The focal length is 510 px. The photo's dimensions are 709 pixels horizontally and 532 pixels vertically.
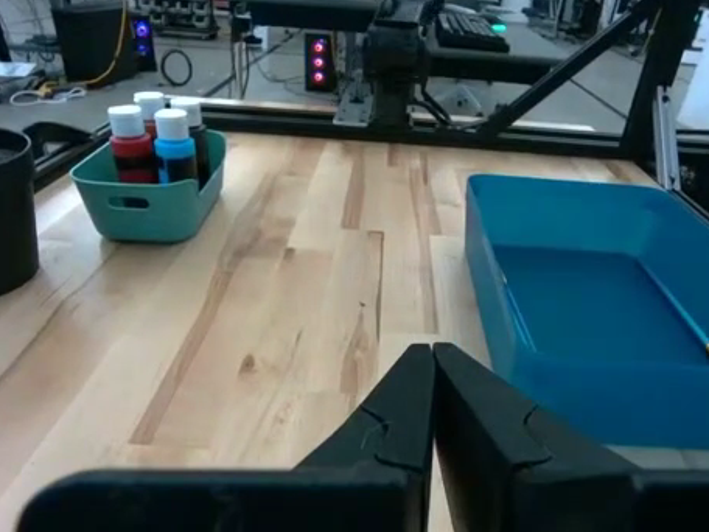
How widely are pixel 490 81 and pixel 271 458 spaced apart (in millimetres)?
1093

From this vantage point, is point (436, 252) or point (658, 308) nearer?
point (658, 308)

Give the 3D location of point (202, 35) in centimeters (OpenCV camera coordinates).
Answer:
(-167.5, -256.3, 572.2)

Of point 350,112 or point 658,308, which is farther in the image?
point 350,112

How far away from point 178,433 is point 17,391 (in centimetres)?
10.4

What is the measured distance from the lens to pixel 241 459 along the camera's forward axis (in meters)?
0.267

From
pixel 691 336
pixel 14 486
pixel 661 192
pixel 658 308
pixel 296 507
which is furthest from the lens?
pixel 661 192

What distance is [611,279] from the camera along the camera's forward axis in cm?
43.1

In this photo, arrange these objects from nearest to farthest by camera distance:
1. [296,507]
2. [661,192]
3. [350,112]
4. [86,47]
[296,507] < [661,192] < [350,112] < [86,47]

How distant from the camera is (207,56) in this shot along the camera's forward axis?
5.342 m

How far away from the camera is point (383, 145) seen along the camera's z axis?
0.722 metres

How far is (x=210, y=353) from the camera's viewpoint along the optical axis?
33.7 centimetres

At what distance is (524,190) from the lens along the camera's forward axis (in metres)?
0.452

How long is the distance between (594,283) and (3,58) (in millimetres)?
5139

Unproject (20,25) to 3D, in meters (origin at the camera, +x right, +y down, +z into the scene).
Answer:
(-2.896, -2.091, 4.574)

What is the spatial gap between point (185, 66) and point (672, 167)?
5.151 metres

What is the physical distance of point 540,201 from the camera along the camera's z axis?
0.456 metres

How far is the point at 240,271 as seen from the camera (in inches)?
16.65

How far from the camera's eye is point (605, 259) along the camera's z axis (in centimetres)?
46.1

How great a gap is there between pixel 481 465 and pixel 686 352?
358mm

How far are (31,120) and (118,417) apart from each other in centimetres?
407.5

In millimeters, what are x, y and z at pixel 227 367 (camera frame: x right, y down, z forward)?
(-80, 65, 326)

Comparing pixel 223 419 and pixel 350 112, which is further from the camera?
pixel 350 112
